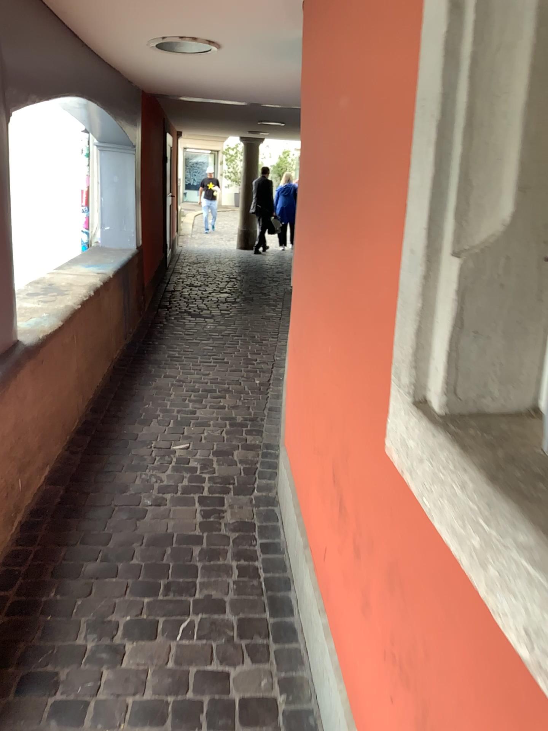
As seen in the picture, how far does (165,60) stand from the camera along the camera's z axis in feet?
12.0

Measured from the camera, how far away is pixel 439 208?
0.96 metres

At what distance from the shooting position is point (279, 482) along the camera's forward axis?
2.57 metres

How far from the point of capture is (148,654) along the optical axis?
169cm

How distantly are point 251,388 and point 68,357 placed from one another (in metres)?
1.29

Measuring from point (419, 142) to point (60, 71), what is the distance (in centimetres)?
242

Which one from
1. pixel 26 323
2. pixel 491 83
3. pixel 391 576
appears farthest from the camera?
pixel 26 323

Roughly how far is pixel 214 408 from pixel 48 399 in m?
1.14

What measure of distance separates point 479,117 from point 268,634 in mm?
1502

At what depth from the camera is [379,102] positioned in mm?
1190

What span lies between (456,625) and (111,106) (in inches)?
152

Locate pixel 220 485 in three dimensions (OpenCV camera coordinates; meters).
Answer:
(-0.23, 0.55, 2.62)

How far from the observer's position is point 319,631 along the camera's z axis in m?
1.56

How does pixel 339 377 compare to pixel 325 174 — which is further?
pixel 325 174

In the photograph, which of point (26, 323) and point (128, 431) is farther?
point (128, 431)

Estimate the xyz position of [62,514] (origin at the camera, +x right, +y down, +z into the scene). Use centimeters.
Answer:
(-80, 60, 232)

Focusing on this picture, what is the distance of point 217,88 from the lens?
4.69 m

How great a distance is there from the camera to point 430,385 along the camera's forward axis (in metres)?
0.98

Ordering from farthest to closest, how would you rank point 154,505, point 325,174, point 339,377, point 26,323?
point 26,323 → point 154,505 → point 325,174 → point 339,377

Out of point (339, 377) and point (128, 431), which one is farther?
point (128, 431)

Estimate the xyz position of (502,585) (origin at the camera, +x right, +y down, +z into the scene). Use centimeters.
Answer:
(27, 26, 70)

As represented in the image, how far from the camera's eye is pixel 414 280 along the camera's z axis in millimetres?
1035

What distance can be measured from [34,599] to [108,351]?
89.8 inches
